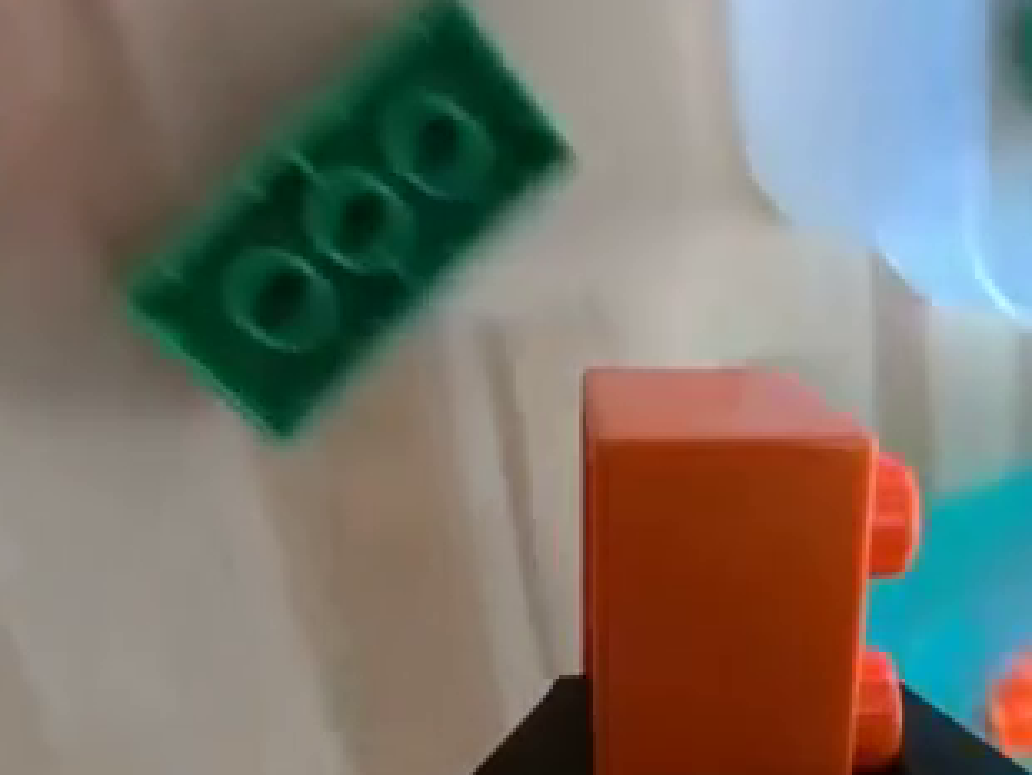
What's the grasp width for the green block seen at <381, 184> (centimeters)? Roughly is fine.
~3 centimeters
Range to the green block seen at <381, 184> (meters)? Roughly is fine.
~0.16 meters
